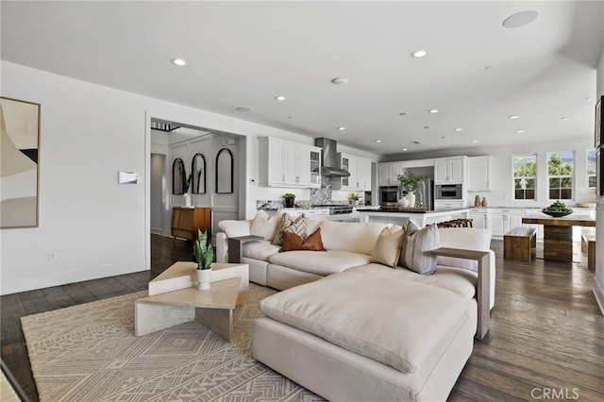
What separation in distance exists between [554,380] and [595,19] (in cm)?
280

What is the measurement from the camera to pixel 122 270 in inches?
167

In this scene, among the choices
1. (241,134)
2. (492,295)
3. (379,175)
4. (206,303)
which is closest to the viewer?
(206,303)

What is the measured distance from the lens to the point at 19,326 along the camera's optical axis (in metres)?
2.55

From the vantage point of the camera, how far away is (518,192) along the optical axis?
8.23 meters

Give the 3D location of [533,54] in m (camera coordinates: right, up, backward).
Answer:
(2.36, 1.50, -3.10)

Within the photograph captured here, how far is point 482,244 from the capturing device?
2.78 metres

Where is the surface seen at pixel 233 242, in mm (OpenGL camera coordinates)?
(-854, -512, -3791)

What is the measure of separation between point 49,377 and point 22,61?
3.40 meters

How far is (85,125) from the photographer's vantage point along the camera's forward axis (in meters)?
3.93

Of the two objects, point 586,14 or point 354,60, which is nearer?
point 586,14

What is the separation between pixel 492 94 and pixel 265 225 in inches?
145

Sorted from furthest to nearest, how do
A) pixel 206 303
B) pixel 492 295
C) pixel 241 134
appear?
pixel 241 134 → pixel 492 295 → pixel 206 303

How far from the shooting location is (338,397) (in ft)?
5.03

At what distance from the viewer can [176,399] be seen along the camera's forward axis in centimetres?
164

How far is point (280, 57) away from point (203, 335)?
2760mm

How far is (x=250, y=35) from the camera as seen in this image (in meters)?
2.79

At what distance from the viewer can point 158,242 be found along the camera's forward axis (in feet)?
23.4

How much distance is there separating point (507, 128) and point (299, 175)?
4.52m

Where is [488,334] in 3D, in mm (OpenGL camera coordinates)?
(1467, -1051, -2391)

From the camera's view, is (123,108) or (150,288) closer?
(150,288)

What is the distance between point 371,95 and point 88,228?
4.28 m

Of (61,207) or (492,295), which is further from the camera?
(61,207)
